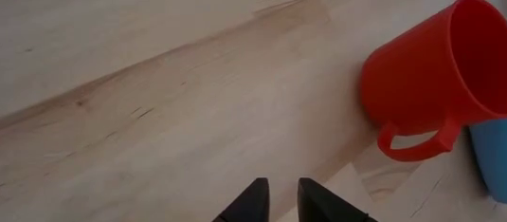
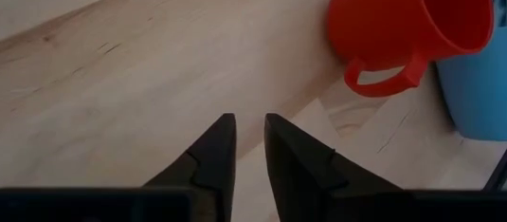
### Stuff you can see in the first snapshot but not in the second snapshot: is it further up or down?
up

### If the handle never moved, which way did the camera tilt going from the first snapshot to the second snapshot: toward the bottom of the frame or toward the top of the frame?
toward the bottom of the frame

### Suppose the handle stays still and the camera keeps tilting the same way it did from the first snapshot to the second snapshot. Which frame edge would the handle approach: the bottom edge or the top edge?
the top edge

